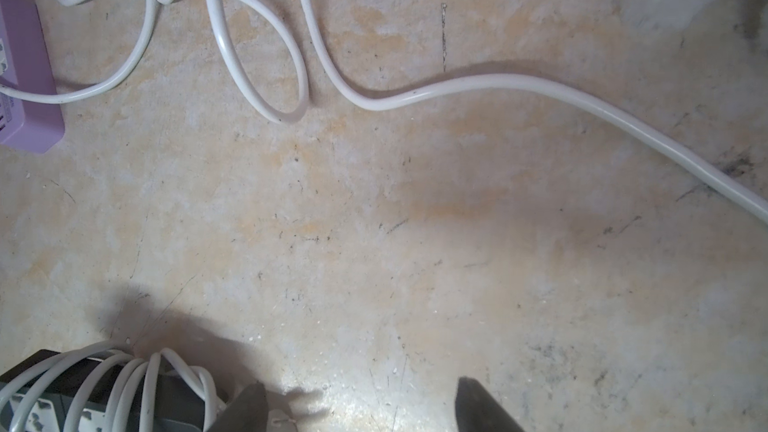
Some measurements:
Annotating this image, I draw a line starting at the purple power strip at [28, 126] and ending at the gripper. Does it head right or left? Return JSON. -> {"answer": "right"}
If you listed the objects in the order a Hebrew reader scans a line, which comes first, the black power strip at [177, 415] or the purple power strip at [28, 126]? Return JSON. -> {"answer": "the black power strip"}
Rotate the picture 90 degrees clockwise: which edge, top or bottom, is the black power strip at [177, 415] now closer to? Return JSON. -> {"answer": "top"}
